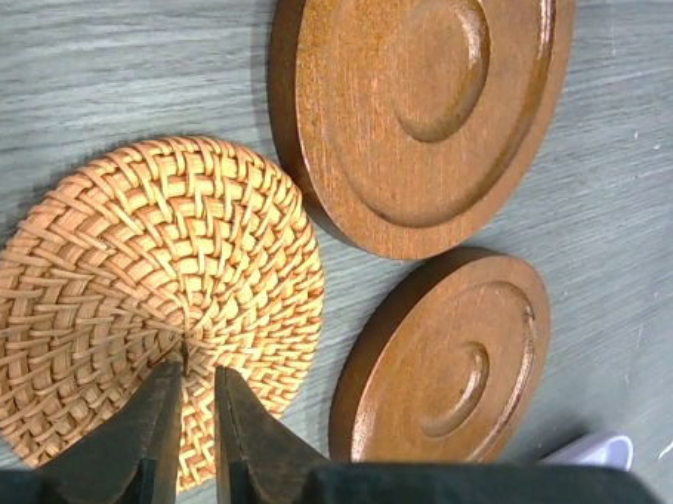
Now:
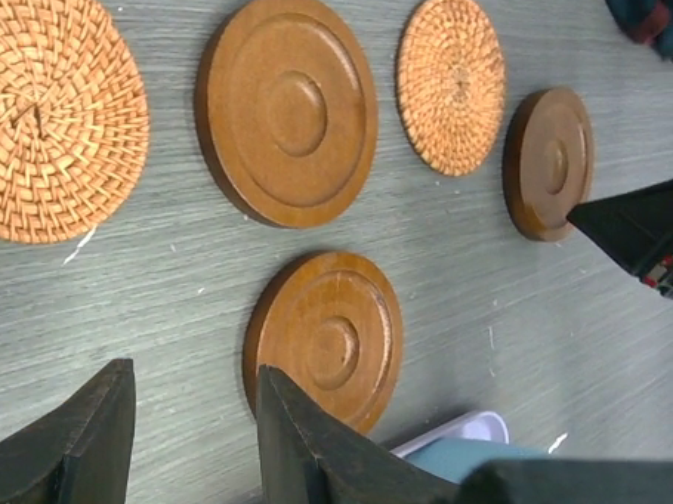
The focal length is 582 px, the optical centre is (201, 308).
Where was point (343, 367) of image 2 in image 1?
[463, 402]
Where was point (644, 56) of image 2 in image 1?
out of view
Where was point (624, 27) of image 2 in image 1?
out of view
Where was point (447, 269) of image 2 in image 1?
[614, 257]
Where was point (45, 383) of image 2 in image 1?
hidden
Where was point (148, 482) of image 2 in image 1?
out of view
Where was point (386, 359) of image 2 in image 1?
[517, 389]
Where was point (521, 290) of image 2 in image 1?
out of view
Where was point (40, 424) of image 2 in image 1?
on the gripper
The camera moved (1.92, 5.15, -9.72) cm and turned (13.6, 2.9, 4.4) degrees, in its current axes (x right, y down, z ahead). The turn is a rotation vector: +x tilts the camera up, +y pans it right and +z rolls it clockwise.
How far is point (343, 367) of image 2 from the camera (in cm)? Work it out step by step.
Match in image 1: (463, 402)
Lens distortion: small
With the camera's turn undone = (463, 402) rotated by (-13.6, -2.9, -4.4) degrees = (456, 527)
Parallax in y = 527 − 367 = 160 px
Pixels from centre = 527 − 308 = 219 px
Depth = (focal length × move down − pixels from centre × move ahead) / parallax = (582 × 5.15 − 219 × (-9.72)) / 160 = (2997.3 − (-2128.68)) / 160 = 5125.98 / 160 = 32.0 cm
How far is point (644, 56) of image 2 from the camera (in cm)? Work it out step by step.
Match in image 1: out of view, so can't triangulate
Depth ≈ 50.0 cm
